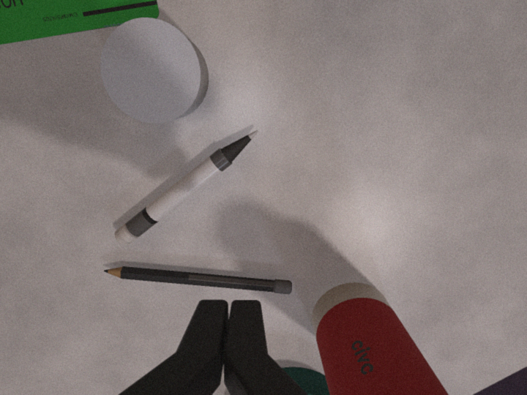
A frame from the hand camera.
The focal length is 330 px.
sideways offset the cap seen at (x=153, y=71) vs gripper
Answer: 3.3 cm to the left or so.
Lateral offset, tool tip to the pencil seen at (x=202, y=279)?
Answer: Best guess: 2.3 cm to the left.
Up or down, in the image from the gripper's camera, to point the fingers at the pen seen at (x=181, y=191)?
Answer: Up, in the image.
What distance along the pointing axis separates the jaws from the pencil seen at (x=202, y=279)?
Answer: Roughly 6.9 cm ahead of the tips.
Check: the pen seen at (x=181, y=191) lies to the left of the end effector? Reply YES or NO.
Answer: YES
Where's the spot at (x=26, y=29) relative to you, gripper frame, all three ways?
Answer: Shift 9.5 cm to the left, 9.5 cm up and 7.4 cm forward.
